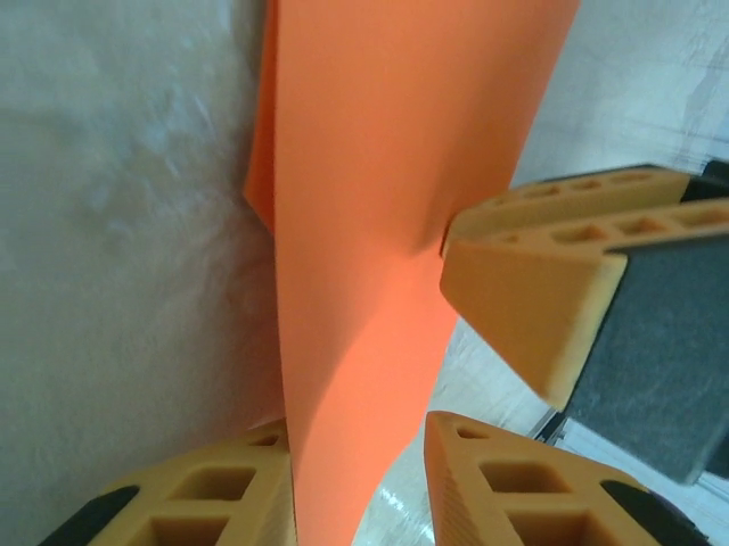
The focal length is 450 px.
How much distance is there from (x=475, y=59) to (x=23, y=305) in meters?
0.096

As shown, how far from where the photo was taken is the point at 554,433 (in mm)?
486

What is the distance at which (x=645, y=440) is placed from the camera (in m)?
0.092

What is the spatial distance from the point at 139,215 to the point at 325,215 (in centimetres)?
3.3

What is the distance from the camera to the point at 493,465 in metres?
0.071

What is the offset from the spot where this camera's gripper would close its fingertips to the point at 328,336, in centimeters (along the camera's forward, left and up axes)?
(0.4, 0.8, 2.0)

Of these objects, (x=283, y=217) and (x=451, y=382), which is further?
(x=451, y=382)

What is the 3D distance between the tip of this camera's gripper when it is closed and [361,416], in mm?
37

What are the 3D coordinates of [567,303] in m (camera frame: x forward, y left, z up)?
(0.085, -0.040, -0.006)

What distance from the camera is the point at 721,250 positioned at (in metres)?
0.076

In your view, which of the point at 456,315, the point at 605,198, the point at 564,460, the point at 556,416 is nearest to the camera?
the point at 564,460

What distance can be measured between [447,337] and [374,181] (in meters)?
0.082

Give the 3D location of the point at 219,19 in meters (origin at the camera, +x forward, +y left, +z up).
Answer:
(0.057, 0.018, 0.032)

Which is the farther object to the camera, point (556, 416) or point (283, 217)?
point (556, 416)

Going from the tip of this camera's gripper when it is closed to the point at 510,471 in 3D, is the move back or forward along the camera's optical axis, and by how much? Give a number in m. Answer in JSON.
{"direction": "back", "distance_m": 0.022}

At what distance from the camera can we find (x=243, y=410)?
0.308 ft

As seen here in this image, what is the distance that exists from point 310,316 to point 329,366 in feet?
0.062

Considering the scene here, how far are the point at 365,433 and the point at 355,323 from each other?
0.159 feet

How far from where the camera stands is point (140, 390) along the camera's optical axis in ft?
0.238

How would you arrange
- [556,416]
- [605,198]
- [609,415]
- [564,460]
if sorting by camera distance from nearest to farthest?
[564,460] < [609,415] < [605,198] < [556,416]

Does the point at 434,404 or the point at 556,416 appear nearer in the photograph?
the point at 434,404

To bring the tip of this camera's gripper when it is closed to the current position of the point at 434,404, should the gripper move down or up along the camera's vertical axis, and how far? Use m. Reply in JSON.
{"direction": "down", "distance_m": 0.021}

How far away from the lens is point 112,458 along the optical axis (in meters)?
0.074

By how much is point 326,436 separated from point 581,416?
5.9 centimetres

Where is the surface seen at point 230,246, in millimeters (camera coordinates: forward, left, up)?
(73, 21, 4)

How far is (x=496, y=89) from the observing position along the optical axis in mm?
111

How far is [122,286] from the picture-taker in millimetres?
63
